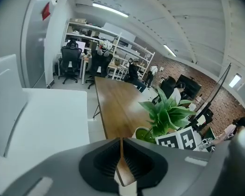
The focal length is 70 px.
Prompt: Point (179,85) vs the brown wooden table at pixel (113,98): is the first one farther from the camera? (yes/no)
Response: Yes.

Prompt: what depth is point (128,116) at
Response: About 46 cm.

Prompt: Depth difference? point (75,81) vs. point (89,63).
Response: About 31 cm.

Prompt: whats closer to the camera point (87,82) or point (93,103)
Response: Point (93,103).

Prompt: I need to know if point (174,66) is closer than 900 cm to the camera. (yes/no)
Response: Yes.

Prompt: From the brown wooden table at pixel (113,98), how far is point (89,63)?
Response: About 157 cm.

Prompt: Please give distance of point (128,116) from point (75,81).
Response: About 219 cm.

